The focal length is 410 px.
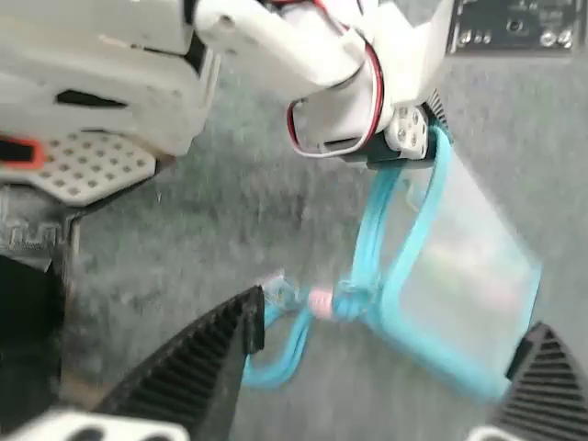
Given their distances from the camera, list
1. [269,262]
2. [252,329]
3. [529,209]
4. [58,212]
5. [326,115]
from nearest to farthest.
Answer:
[252,329] → [326,115] → [58,212] → [269,262] → [529,209]

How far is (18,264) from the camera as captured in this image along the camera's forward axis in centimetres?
22.7

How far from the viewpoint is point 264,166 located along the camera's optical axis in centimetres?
30.0

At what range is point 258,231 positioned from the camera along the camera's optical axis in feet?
0.957

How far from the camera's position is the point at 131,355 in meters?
0.253

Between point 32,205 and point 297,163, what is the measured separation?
172 millimetres

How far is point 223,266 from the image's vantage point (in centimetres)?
28.0

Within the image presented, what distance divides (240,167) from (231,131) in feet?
0.087

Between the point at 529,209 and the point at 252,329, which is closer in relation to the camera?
the point at 252,329

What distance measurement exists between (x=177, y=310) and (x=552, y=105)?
0.403 m

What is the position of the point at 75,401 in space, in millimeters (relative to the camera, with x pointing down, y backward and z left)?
(105, -241, 132)

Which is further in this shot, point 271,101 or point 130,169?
point 271,101

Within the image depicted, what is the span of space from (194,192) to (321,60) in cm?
14.6

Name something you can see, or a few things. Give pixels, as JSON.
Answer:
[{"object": "teal pull cord", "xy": [352, 301]}]

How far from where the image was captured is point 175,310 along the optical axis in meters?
0.265

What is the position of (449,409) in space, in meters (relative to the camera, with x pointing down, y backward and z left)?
(0.147, -0.326, -0.115)

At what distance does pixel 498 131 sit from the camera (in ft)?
1.265

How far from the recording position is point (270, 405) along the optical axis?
0.278 meters
